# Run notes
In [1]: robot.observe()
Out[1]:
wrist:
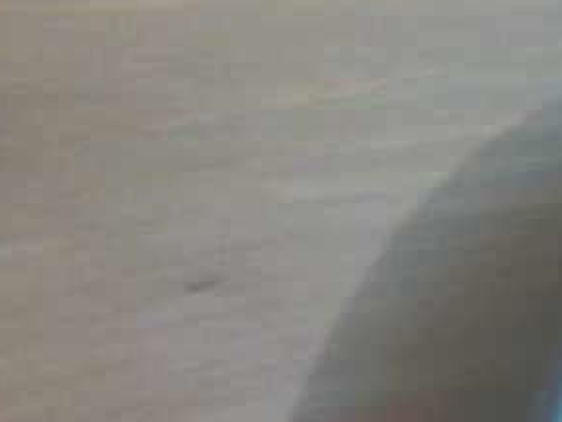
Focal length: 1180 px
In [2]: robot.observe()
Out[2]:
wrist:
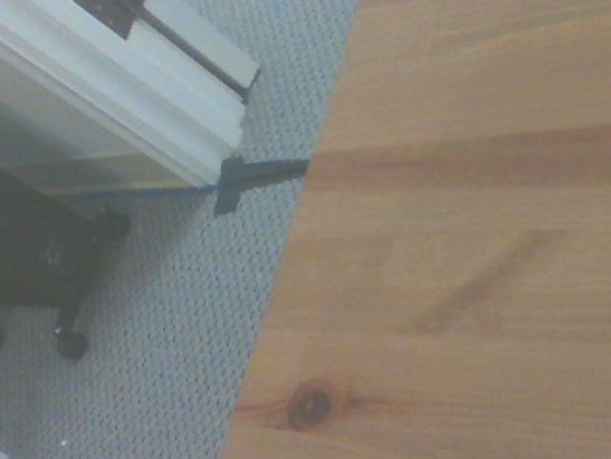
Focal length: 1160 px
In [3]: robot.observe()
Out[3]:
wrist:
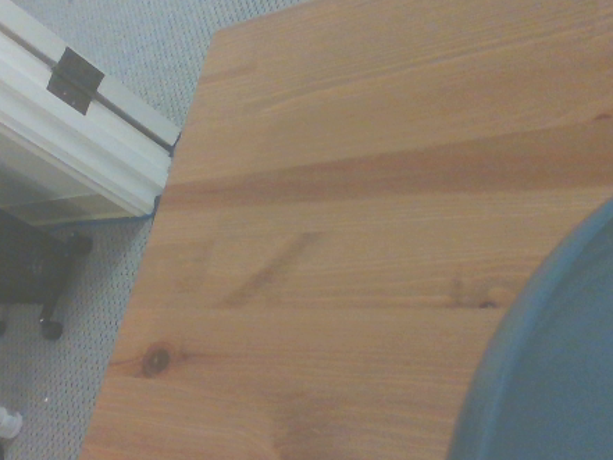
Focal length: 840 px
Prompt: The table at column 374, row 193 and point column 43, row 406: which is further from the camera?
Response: My answer is point column 43, row 406.

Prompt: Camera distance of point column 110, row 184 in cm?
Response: 174.5 cm from the camera.

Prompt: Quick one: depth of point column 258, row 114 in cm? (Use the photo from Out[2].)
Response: 186.3 cm or so.

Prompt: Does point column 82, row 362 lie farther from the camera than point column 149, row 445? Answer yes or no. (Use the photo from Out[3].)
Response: yes

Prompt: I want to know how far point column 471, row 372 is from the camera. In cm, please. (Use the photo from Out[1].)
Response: It's roughly 16.7 cm from the lens.

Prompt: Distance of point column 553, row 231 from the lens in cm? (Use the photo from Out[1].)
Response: It's 17.7 cm away.

